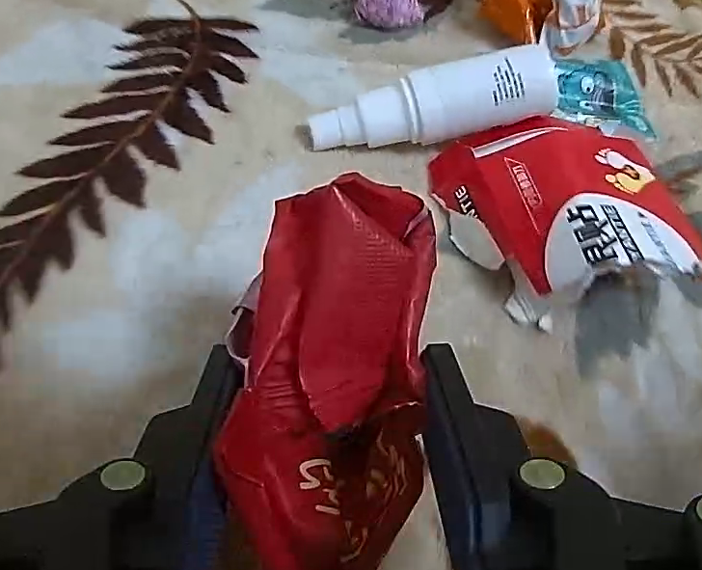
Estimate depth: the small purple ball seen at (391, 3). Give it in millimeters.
264 mm

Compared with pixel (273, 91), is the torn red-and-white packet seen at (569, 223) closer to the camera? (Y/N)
Y

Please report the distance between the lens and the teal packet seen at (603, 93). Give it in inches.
9.8 in

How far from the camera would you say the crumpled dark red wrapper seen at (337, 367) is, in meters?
0.107 m

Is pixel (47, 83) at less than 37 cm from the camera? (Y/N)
Y

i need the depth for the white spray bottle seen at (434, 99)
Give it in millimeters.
207 mm

